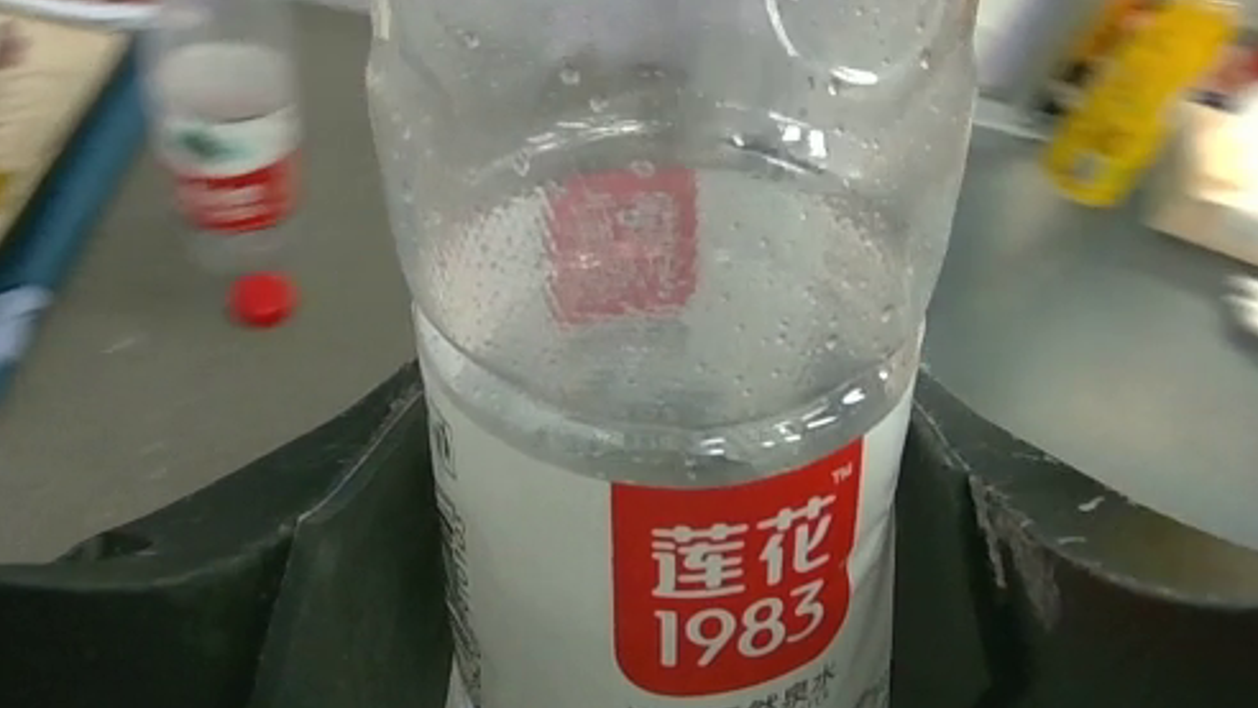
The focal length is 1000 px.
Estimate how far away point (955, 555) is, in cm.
8.9
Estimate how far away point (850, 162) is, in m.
0.084
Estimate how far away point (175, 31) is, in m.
0.463
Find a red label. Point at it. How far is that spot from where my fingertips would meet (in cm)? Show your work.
Where the fingertips would meet: pixel (663, 360), depth ≈ 14.9 cm
Red label: pixel (732, 576), depth ≈ 8.6 cm
Ahead = object depth − fingertip depth = 8.6 − 14.9 = -6.3 cm
Right of the fingertips ≈ 0.6 cm
Down from the fingertips ≈ 1.1 cm
Straight-line distance = √(ahead² + right² + down²) = √((-6.3)² + 0.6² + 1.1²) = 6.4 cm
